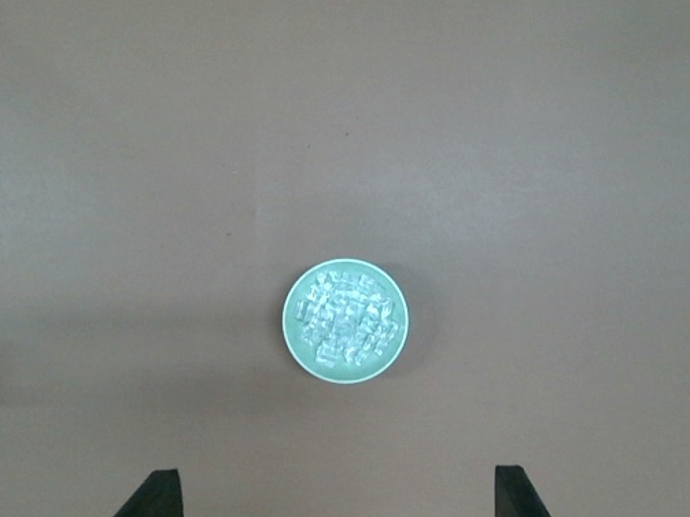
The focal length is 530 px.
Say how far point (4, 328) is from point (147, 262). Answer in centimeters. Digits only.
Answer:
18.6
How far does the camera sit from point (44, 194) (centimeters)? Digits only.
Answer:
62.8
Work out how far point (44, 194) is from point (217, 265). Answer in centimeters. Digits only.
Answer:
21.3
